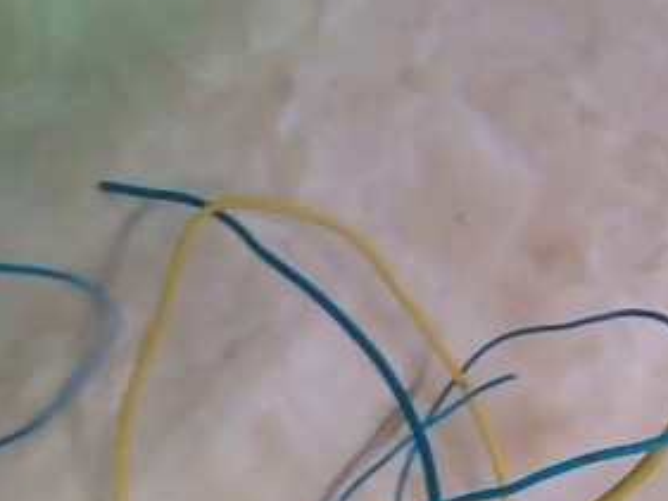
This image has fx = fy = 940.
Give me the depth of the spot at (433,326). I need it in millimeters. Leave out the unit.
308

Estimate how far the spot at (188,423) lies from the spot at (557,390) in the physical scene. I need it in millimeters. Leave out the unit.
123

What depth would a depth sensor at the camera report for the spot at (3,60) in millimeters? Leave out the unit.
297

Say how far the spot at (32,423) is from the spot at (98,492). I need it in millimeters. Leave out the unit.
25

